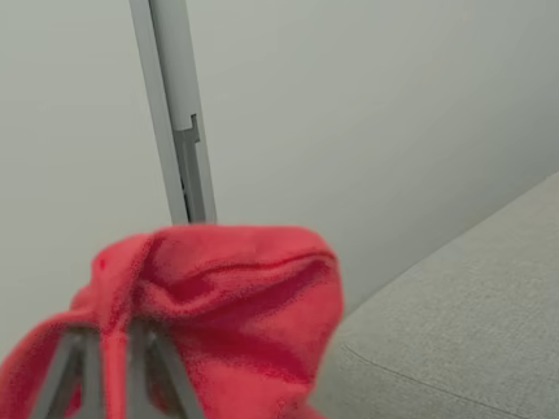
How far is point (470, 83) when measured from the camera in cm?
123.5

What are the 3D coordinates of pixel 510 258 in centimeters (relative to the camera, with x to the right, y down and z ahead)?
(20.6, 4.8, 63.6)

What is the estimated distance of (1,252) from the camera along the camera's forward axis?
60.4 cm

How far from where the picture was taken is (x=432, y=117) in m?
1.168

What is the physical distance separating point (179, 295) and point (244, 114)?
76.1 centimetres

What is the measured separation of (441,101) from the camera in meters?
1.182

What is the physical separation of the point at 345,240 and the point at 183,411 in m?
0.964

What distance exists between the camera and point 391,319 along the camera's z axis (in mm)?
585

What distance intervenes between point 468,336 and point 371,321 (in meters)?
0.089

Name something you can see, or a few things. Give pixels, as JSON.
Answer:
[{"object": "cloth", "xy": [236, 286]}]

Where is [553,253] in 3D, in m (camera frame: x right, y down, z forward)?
(0.238, 0.042, 0.626)

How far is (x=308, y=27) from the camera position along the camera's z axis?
905 millimetres

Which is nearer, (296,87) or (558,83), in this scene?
(296,87)

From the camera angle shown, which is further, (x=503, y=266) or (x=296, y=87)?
(x=296, y=87)

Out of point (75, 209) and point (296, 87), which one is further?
point (296, 87)

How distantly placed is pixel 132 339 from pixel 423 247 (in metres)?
1.165

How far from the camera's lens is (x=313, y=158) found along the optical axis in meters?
0.954

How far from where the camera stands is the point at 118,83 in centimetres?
69.0
